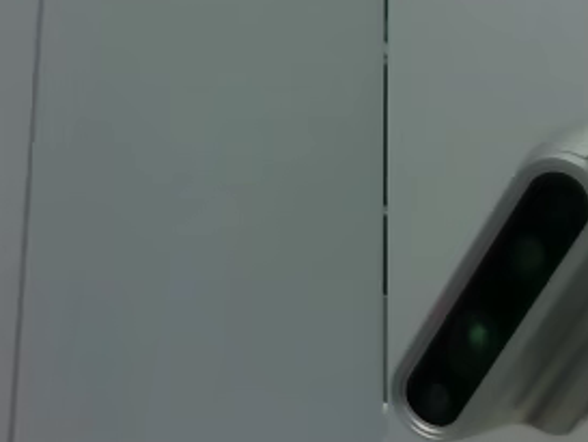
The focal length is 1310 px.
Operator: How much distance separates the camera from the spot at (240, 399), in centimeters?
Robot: About 73.0 centimeters
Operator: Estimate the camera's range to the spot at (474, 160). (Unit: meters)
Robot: About 0.855 meters
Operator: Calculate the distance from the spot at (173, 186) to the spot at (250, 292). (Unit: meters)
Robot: About 0.089 meters
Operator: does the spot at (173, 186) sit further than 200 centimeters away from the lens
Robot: Nope
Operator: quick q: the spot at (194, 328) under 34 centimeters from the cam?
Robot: Nope
